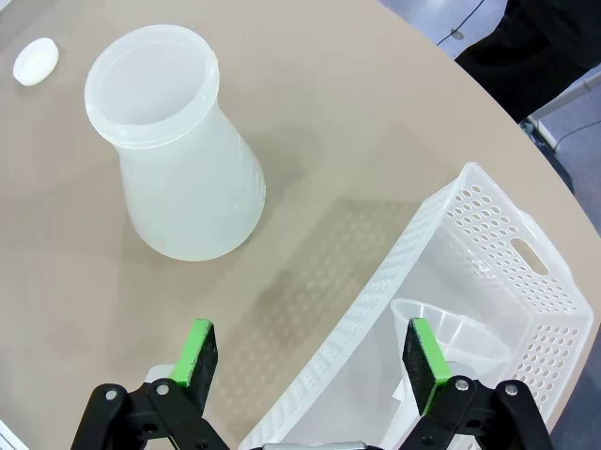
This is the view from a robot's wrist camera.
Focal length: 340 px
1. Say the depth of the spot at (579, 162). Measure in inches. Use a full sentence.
Measured from the camera, the spot at (579, 162) is 60.0 inches away.
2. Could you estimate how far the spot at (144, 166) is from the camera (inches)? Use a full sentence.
The camera depth at the spot at (144, 166) is 4.7 inches.
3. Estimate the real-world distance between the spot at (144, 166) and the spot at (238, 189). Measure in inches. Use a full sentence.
The estimated distance from the spot at (238, 189) to the spot at (144, 166) is 3.1 inches.
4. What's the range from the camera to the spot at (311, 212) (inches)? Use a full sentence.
In camera coordinates, the spot at (311, 212) has a depth of 10.8 inches.
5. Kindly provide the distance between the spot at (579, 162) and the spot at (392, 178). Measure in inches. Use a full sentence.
The Euclidean distance from the spot at (579, 162) to the spot at (392, 178) measures 80.2 inches.
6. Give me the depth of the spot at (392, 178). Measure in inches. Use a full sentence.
The camera is separated from the spot at (392, 178) by 11.5 inches.
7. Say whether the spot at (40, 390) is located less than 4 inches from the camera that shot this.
no
